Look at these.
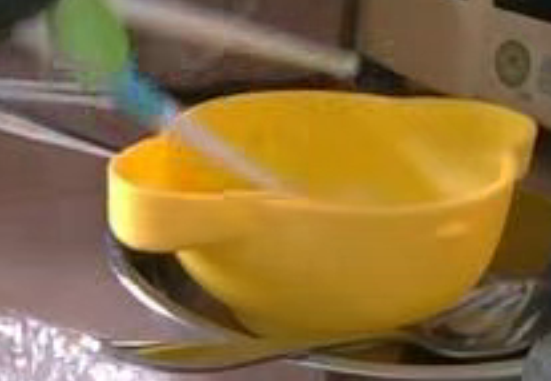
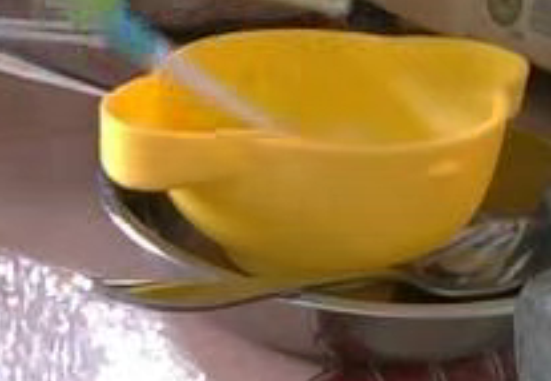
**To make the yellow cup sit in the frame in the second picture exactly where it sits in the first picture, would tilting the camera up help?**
yes

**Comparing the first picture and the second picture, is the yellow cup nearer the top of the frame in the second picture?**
yes

